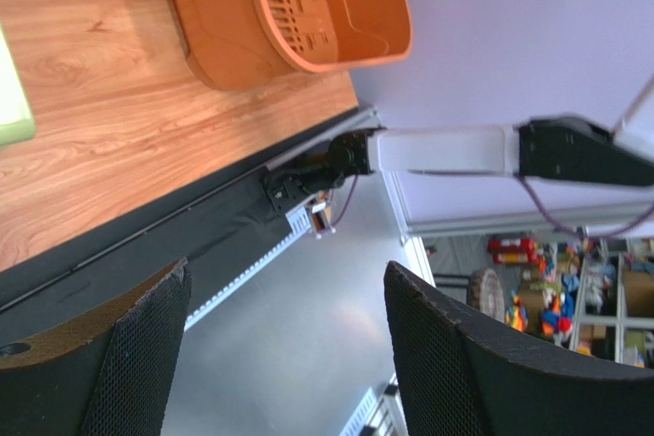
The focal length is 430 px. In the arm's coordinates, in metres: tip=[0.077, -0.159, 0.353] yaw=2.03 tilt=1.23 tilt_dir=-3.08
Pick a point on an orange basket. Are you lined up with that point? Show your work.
Orange basket: at (255, 19)
Spot straight below the gripper: (2, 268)
Offset right in the image ≈ 0.165 m
Offset up in the image ≈ 0.266 m
Image right, in the arm's axes = (cos(yaw), sin(yaw)) = (cos(2.03), sin(2.03)) = (-0.443, 0.896)
Image up, in the arm's axes = (-sin(yaw), cos(yaw)) = (-0.896, -0.443)
Move = offset right × image right + offset up × image up = 0.165 × (-0.443, 0.896) + 0.266 × (-0.896, -0.443) = (-0.311, 0.030) m
New position = tip + move = (0.077, -0.159) + (-0.311, 0.030) = (-0.234, -0.129) m
Distance to move = √((-0.311)² + 0.030²) = 0.312 m
Lined up (within 0.02 m)? 0.312 ≥ 0.02, so no
